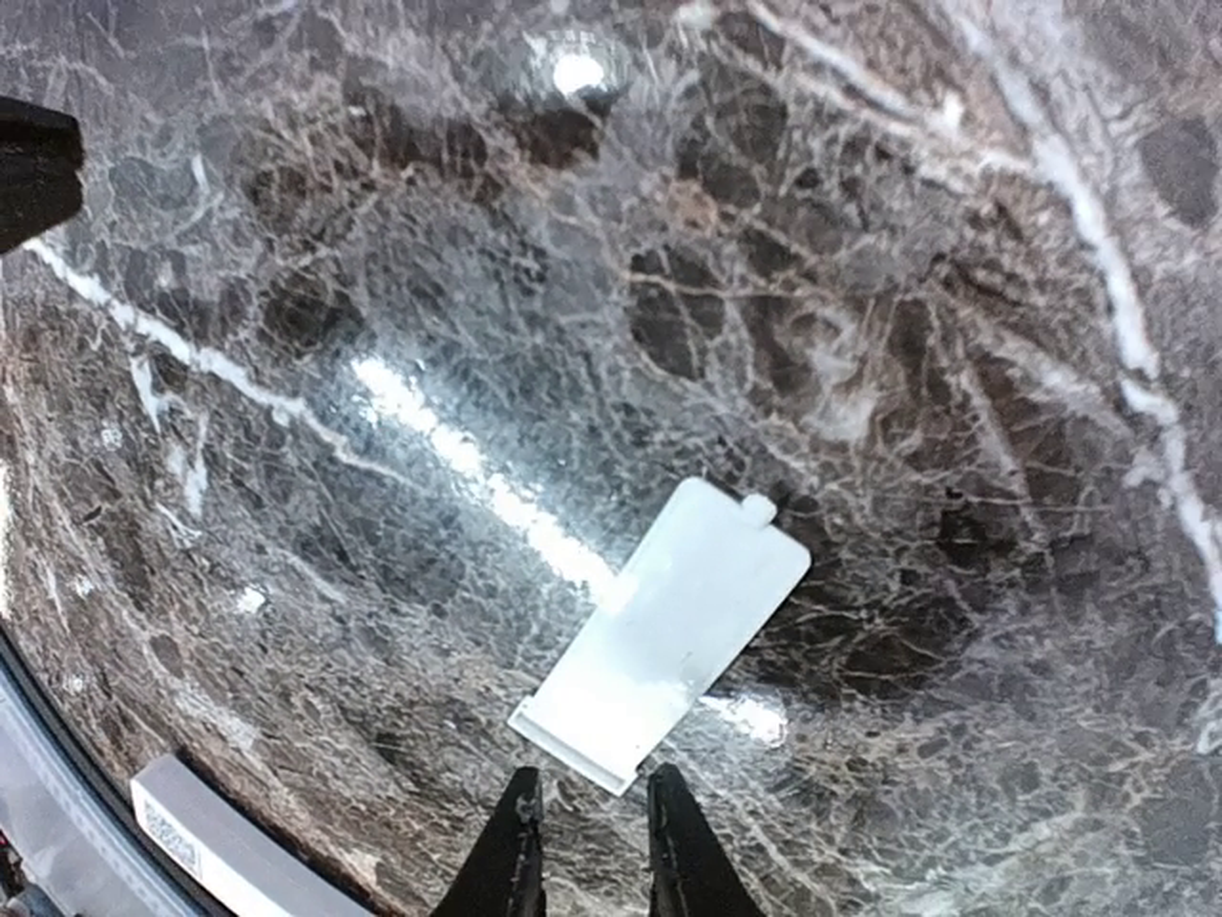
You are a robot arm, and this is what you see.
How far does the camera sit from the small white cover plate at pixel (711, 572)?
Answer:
Roughly 102 millimeters.
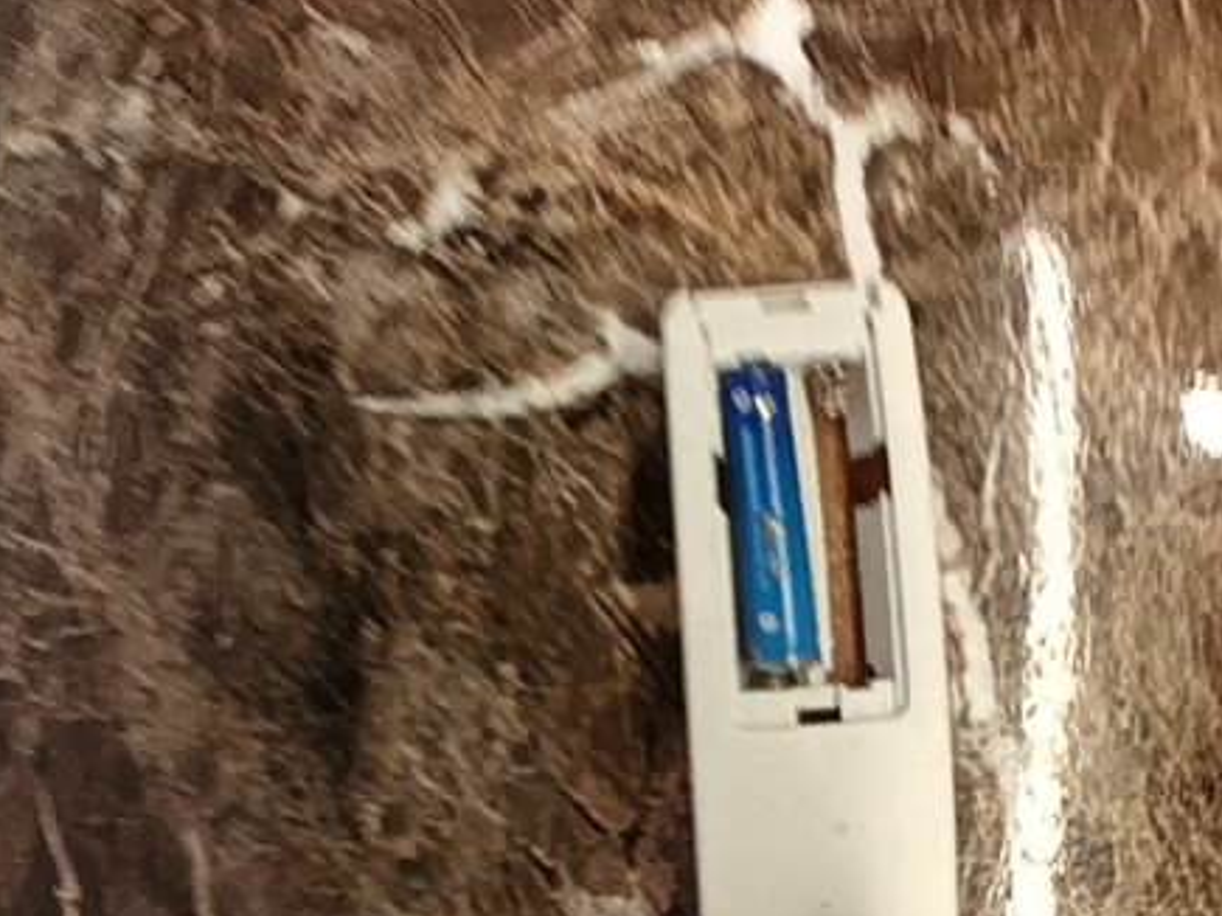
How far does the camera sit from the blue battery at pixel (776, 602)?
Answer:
Roughly 127 millimeters.
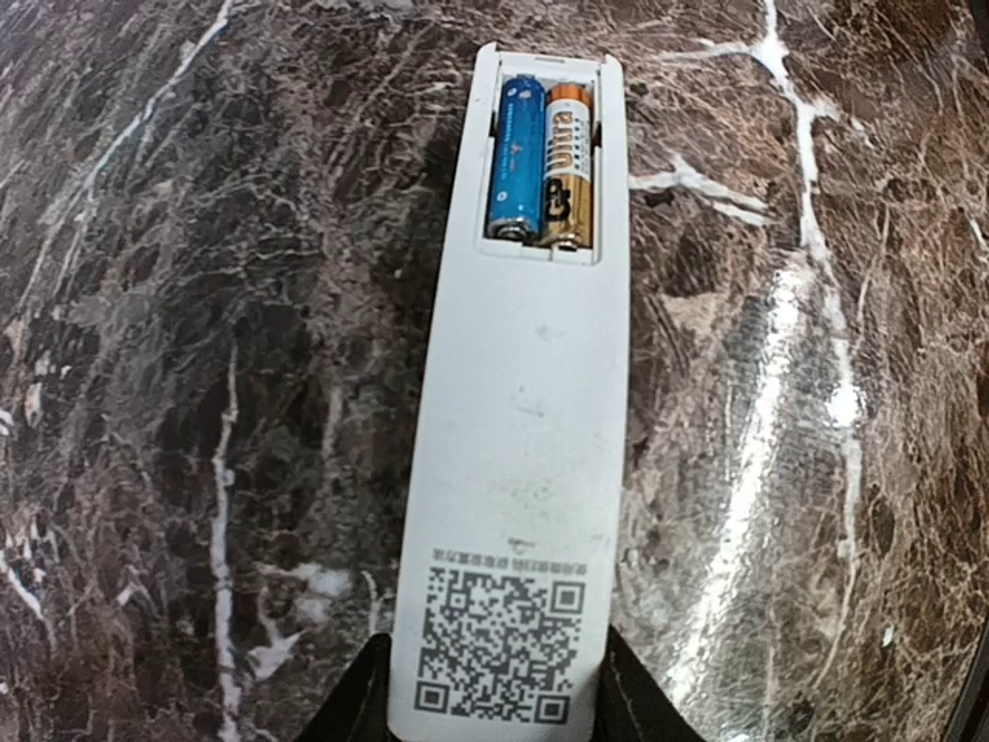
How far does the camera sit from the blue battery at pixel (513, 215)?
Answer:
Roughly 97 millimeters.
